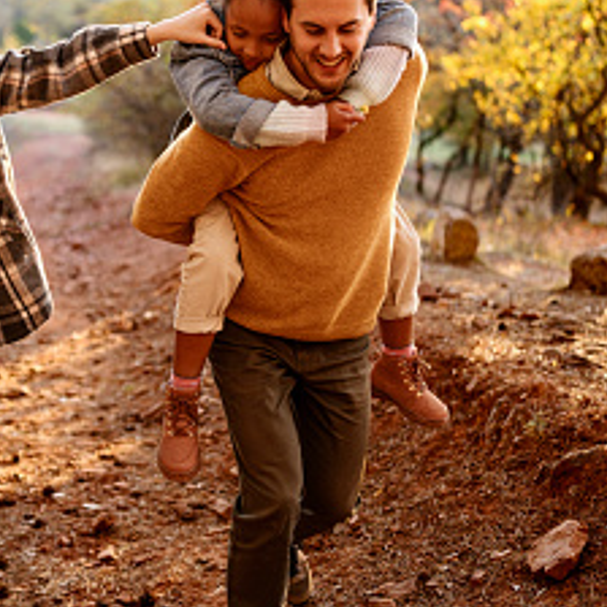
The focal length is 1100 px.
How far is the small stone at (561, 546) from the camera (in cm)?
392.0
